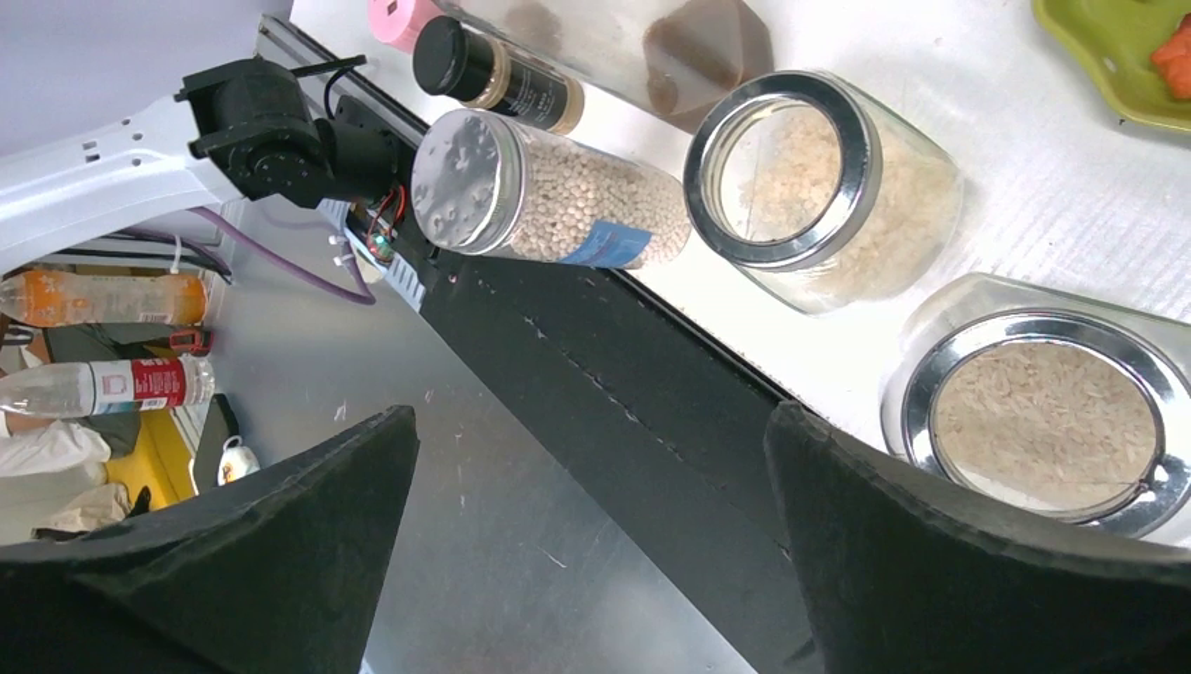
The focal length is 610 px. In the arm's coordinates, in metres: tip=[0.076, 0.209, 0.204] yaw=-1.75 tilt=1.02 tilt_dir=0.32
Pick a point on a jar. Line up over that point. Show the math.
Jar: pixel (825, 190)
Spot straight below the gripper: (833, 365)
Error right in the picture ≈ 0.028 m
Error up in the picture ≈ 0.066 m
Picture right, in the arm's axes = (cos(yaw), sin(yaw)) = (cos(-1.75), sin(-1.75)) = (-0.178, -0.984)
Picture up, in the arm's axes = (-sin(yaw), cos(yaw)) = (0.984, -0.178)
Move = error right * picture right + error up * picture up = 0.028 * (-0.178, -0.984) + 0.066 * (0.984, -0.178) = (0.060, -0.039) m
Goal = tip + move = (0.076, 0.209) + (0.060, -0.039) = (0.136, 0.170) m
Distance to move = sqrt(0.060^2 + (-0.039)^2) = 0.072 m
Already lined up (within 0.02 m)? 0.072 >= 0.02, so no
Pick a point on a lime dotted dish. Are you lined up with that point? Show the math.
Lime dotted dish: pixel (1110, 31)
Spot straight below the gripper: (833, 365)
Error right in the picture ≈ 0.103 m
Error up in the picture ≈ 0.129 m
Picture right, in the arm's axes = (cos(yaw), sin(yaw)) = (cos(-1.75), sin(-1.75)) = (-0.178, -0.984)
Picture up, in the arm's axes = (-sin(yaw), cos(yaw)) = (0.984, -0.178)
Move = error right * picture right + error up * picture up = 0.103 * (-0.178, -0.984) + 0.129 * (0.984, -0.178) = (0.109, -0.124) m
Goal = tip + move = (0.076, 0.209) + (0.109, -0.124) = (0.185, 0.085) m
Distance to move = sqrt(0.109^2 + (-0.124)^2) = 0.165 m
Lined up (within 0.02 m)? 0.165 >= 0.02, so no
